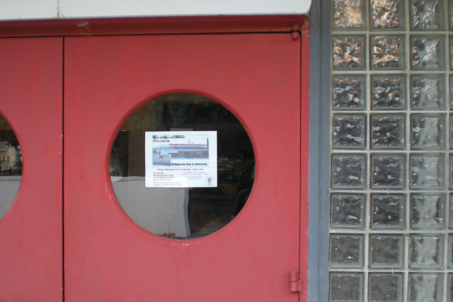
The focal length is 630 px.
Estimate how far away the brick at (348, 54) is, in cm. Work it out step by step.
Endpoints: (348, 35), (348, 69)
True size ≈ 13.0 cm
Apparent size = 69 - 35 = 34 px
Depth = focal length · true size / apparent size = 630 · 13.0 / 34 = 240.9 cm
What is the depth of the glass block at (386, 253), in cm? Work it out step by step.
Endpoints: (370, 251), (402, 251)
True size ≈ 12.7 cm
Apparent size = 402 - 370 = 32 px
Depth = focal length · true size / apparent size = 630 · 12.7 / 32 = 250.0 cm
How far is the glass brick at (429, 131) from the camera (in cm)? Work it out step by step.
Endpoints: (427, 114), (427, 148)
True size ≈ 13.0 cm
Apparent size = 148 - 114 = 34 px
Depth = focal length · true size / apparent size = 630 · 13.0 / 34 = 240.9 cm
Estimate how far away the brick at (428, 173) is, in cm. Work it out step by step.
Endpoints: (425, 154), (425, 188)
True size ≈ 13.1 cm
Apparent size = 188 - 154 = 34 px
Depth = focal length · true size / apparent size = 630 · 13.1 / 34 = 242.7 cm
